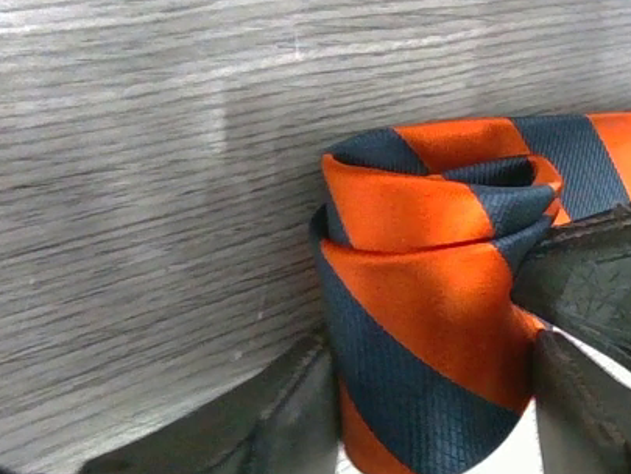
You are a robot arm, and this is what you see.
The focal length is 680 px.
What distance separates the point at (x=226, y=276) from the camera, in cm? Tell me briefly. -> The distance from the camera to the point at (x=226, y=276) is 13.4 cm.
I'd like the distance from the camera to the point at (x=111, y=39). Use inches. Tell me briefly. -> Looking through the camera, the point at (x=111, y=39) is about 4.3 in away.
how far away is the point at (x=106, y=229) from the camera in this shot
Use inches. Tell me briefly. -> The camera is separated from the point at (x=106, y=229) by 4.7 in.
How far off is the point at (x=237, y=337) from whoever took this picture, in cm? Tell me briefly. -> The camera sees the point at (x=237, y=337) at a depth of 14.0 cm.
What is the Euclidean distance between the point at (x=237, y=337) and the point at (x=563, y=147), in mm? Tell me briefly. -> The real-world distance between the point at (x=237, y=337) and the point at (x=563, y=147) is approximately 88 mm.
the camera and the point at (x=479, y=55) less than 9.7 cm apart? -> No
